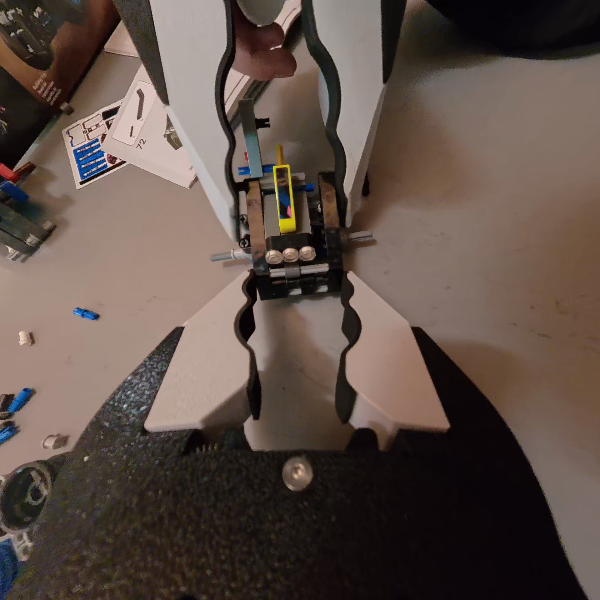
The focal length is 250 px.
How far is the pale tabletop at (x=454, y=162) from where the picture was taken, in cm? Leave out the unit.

16.9

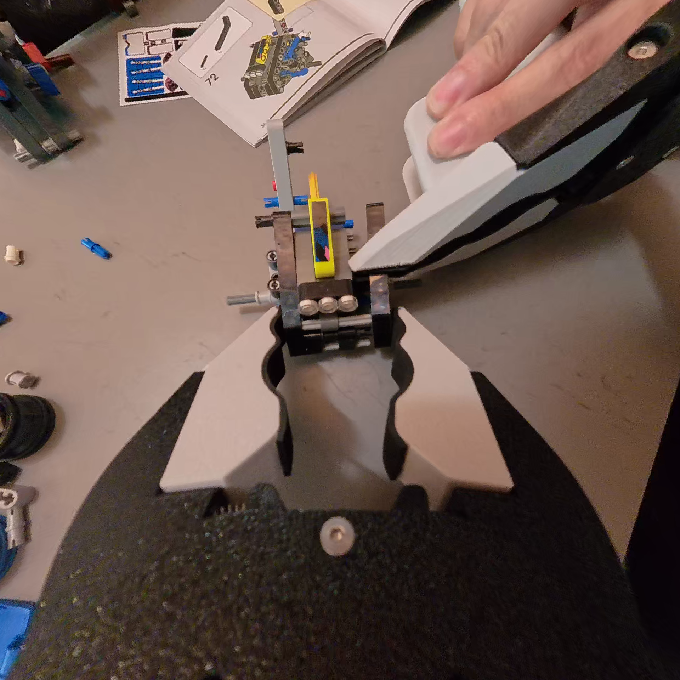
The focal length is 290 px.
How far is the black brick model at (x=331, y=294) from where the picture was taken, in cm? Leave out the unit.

11.9

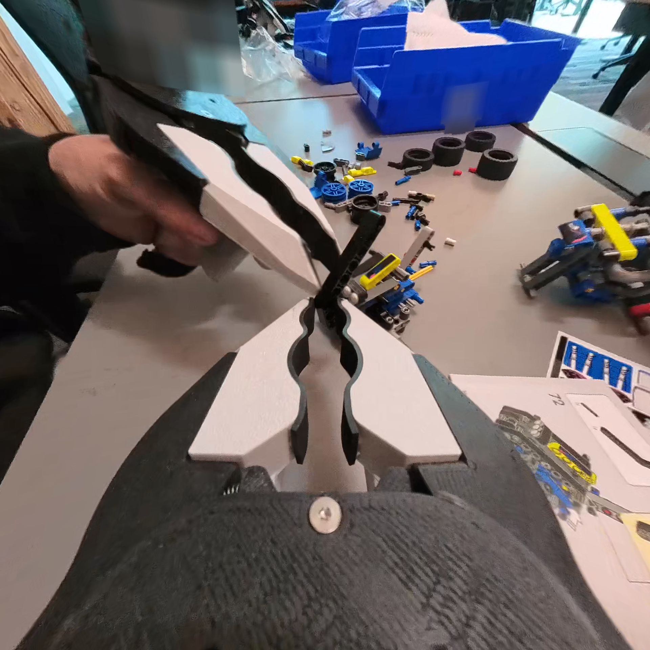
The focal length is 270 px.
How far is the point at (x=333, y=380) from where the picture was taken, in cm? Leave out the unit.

19.5

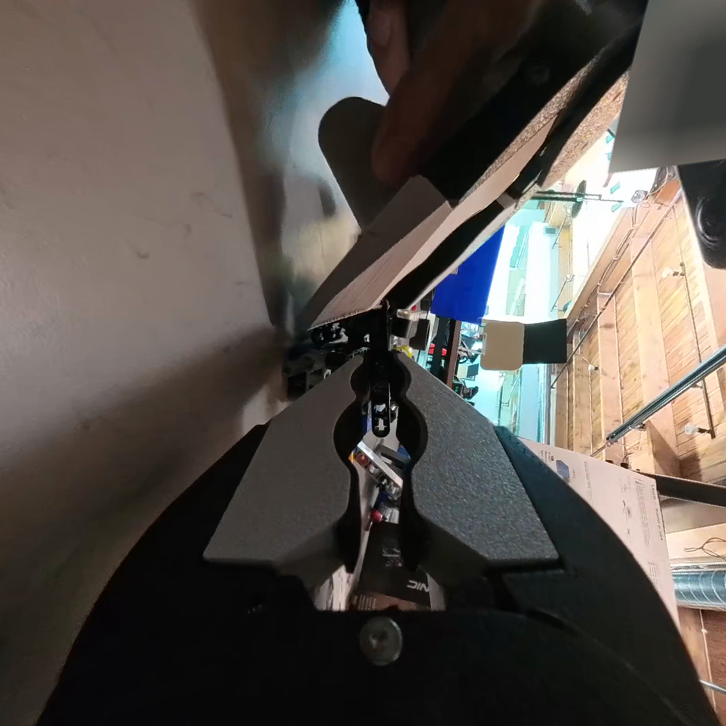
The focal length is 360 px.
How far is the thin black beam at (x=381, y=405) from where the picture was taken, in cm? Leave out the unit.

14.0

